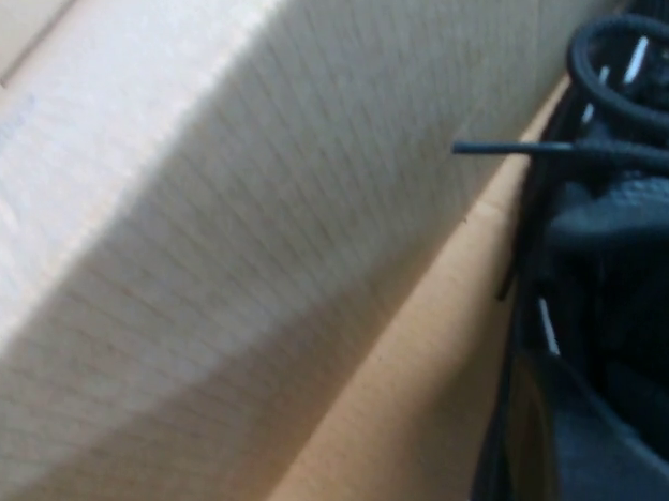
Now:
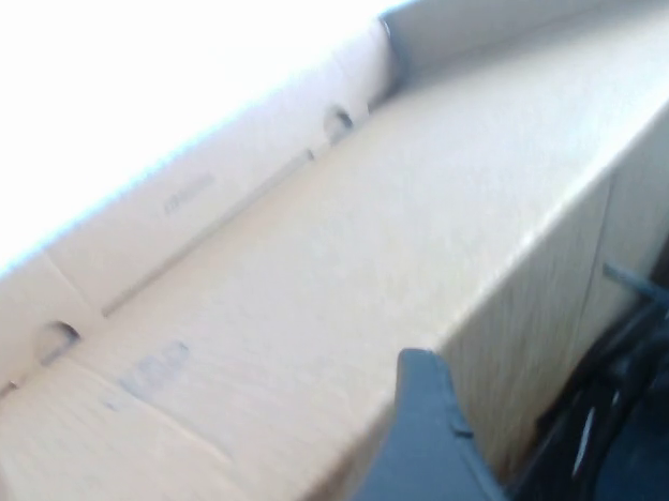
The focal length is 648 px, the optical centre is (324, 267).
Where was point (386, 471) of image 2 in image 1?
on the gripper
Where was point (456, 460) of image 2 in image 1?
on the gripper
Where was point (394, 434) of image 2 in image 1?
on the gripper
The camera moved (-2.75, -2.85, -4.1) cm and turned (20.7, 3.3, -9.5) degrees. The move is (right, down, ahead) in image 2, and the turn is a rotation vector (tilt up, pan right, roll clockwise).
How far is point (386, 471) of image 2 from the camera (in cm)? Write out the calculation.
Same point in image 1: it moves with the camera, so can't triangulate
Estimated depth ≈ 7.2 cm
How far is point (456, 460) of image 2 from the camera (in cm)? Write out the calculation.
Same point in image 1: it moves with the camera, so can't triangulate
Estimated depth ≈ 7.4 cm
